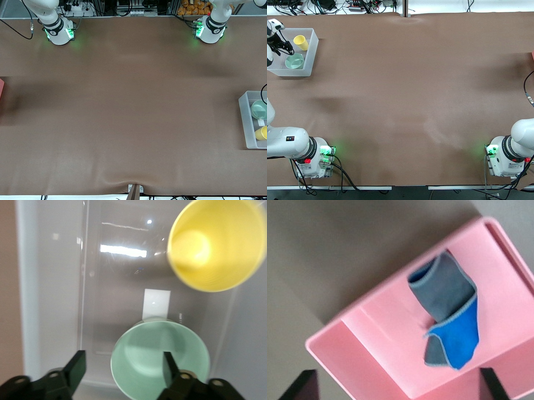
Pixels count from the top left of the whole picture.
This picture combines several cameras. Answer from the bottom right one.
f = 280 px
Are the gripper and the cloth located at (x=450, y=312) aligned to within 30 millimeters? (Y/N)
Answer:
N
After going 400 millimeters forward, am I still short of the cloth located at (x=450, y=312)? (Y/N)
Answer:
N
